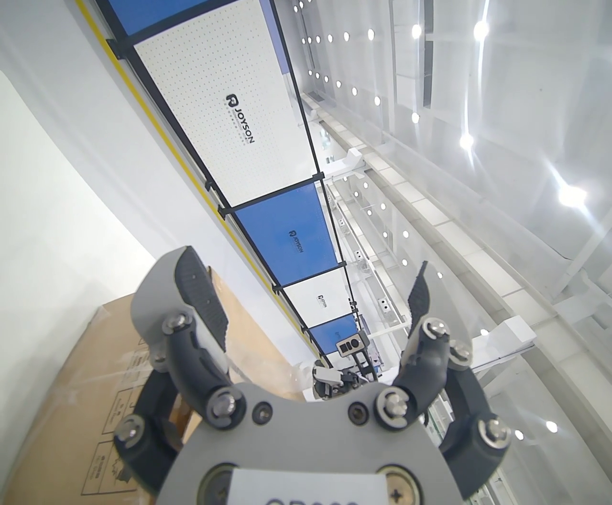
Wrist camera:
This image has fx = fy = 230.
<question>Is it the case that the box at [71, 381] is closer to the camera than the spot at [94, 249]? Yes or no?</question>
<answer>Yes</answer>
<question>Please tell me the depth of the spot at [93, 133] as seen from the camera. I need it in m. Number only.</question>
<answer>1.10</answer>
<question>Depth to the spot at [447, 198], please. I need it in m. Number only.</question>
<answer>7.75</answer>
